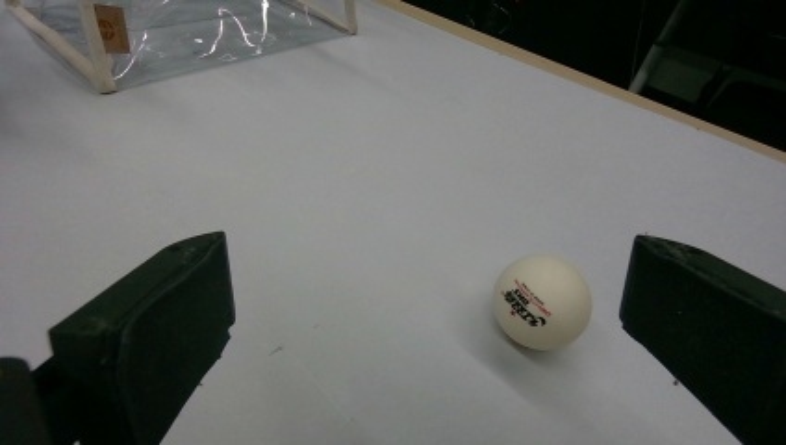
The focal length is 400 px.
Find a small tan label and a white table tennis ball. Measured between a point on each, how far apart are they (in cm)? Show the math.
Small tan label: pixel (110, 25), depth: about 28.6 cm
White table tennis ball: pixel (542, 292), depth: about 15.5 cm
Difference across the image: about 30.9 cm
Depth difference = 28.6 - 15.5 = 13.1 cm
Distance = sqrt(difference across the image^2 + depth difference^2) = sqrt(30.9^2 + 13.1^2) = 33.6 cm
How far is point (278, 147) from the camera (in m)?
0.268
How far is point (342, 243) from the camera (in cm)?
21.2
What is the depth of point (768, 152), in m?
0.368
